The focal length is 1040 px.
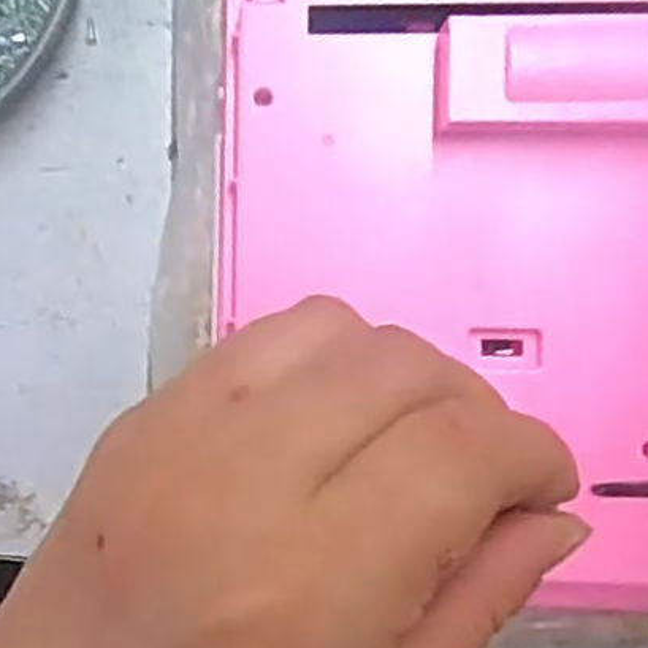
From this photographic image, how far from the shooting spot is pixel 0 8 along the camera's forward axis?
0.963ft

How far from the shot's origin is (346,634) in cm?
15.8

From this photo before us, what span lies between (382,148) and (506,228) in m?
0.035

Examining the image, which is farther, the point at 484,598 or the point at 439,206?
the point at 439,206

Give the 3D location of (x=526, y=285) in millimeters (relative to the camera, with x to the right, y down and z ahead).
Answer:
(48, -9, 256)

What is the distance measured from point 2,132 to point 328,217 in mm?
117

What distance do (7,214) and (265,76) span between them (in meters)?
0.104

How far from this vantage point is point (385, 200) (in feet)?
0.829

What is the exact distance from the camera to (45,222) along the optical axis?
0.309 meters

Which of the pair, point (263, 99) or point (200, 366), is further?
point (263, 99)

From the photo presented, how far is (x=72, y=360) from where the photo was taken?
1.006 ft

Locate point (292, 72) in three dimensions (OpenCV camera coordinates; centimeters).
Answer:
(-0.8, -6.1, 25.1)

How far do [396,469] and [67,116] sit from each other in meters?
0.189

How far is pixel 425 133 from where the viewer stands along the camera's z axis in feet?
0.829

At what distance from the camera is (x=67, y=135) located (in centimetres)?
30.8

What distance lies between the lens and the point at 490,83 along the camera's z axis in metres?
0.238

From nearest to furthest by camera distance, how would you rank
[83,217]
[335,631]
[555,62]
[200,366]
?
1. [335,631]
2. [200,366]
3. [555,62]
4. [83,217]

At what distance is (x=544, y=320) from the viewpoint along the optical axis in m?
0.256

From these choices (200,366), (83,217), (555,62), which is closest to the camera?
(200,366)

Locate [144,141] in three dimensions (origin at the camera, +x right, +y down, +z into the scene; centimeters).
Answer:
(-5.4, -5.5, 30.9)

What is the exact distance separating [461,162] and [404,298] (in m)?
0.035

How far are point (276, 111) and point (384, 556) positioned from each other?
0.127m
